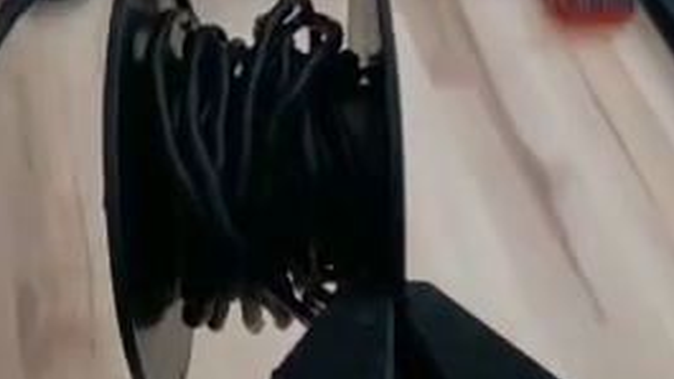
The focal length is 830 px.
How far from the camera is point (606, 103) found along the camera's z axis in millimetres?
584

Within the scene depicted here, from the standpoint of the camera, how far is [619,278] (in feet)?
1.626

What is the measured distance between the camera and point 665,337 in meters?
0.481

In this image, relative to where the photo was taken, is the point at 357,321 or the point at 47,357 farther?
the point at 47,357

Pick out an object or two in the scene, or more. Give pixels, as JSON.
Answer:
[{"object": "cord", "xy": [250, 153]}]

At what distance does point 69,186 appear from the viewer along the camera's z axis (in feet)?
1.358

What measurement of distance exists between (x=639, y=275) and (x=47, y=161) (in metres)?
0.348

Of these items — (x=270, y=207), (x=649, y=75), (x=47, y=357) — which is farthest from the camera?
(x=649, y=75)

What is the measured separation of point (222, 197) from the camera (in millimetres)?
114

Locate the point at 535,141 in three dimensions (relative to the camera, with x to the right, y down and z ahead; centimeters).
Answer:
(12.9, -3.2, 53.9)

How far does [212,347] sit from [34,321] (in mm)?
82

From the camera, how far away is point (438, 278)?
0.454 m

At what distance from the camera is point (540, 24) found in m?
0.612

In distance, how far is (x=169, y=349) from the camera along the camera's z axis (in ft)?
0.406

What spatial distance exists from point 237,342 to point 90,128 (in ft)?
0.462

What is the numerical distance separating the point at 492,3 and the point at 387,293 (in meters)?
0.540

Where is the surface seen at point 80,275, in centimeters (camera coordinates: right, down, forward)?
(-12.2, 4.1, 38.9)

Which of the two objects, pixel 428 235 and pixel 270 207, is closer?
pixel 270 207
